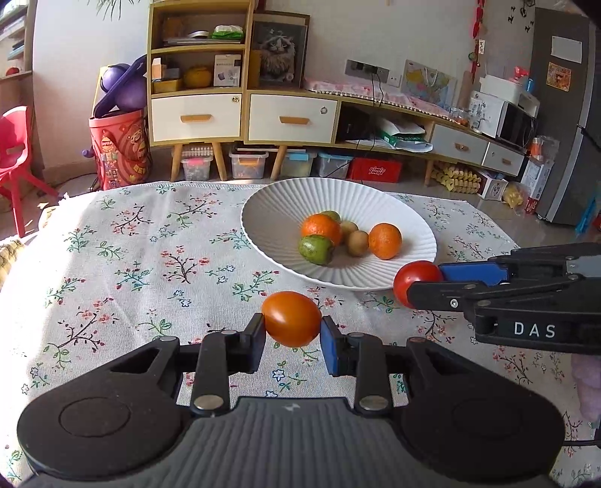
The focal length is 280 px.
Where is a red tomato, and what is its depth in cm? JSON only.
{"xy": [414, 277], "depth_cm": 17.0}
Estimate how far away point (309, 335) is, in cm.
14.6
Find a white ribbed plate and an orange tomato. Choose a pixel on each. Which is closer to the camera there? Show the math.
White ribbed plate: pixel (271, 218), depth ≈ 30.1 cm
Orange tomato: pixel (291, 318), depth ≈ 14.4 cm
Comparison: 14.4 < 30.1
Answer: orange tomato
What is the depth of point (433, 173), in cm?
149.2
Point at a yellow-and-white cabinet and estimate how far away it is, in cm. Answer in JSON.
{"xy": [236, 113], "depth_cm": 96.7}
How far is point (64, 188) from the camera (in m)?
1.017
